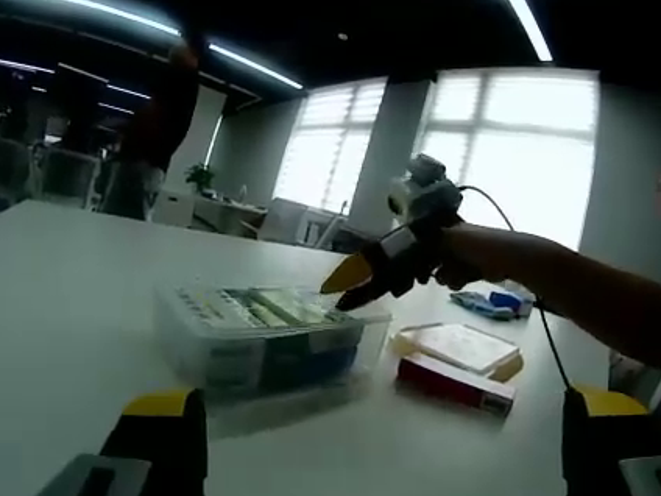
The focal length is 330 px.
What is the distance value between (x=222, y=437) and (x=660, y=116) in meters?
2.982

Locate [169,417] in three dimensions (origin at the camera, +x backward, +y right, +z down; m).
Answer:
(-0.080, -0.050, 0.049)

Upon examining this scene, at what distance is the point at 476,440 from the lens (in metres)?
0.249

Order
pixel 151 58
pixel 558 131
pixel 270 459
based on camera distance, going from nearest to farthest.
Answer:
1. pixel 270 459
2. pixel 558 131
3. pixel 151 58

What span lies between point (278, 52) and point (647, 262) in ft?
16.300

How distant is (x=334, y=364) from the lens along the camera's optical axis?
335 millimetres

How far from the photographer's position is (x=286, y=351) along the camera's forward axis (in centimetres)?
28.2

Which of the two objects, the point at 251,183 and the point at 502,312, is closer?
the point at 502,312

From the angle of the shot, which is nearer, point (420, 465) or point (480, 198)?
point (420, 465)

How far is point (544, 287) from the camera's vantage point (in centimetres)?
29.7

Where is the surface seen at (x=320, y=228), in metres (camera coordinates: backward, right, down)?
(-3.511, -0.109, -0.203)

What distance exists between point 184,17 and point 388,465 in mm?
4929

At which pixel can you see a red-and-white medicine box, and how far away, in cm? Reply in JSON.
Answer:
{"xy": [446, 381], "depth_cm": 34.3}

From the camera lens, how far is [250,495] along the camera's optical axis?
0.501ft

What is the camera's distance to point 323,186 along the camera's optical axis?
4.283 m

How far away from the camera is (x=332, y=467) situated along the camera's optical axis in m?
0.197

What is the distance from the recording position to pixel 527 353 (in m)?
0.561

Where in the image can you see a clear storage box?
(272, 340)

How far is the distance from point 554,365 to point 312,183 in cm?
419.0
